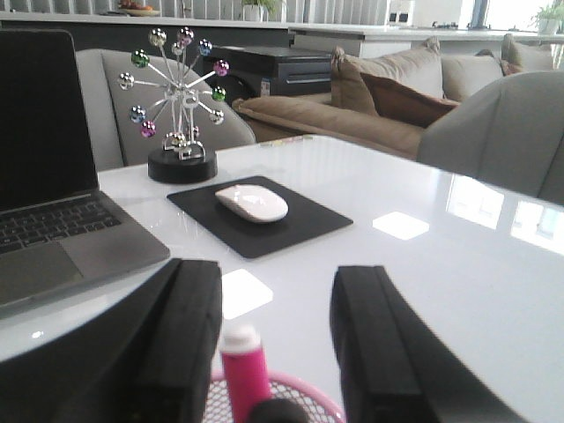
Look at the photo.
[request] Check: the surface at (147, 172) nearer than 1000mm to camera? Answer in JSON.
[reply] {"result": true}
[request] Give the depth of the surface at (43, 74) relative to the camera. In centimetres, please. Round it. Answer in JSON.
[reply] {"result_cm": 52}
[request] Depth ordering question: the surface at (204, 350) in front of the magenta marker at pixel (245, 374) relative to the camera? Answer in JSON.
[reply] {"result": true}
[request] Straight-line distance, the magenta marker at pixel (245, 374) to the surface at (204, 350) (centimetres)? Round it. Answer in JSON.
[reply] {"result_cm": 5}
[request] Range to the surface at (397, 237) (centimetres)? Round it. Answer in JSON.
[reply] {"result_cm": 53}
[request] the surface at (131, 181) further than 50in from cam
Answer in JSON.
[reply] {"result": false}
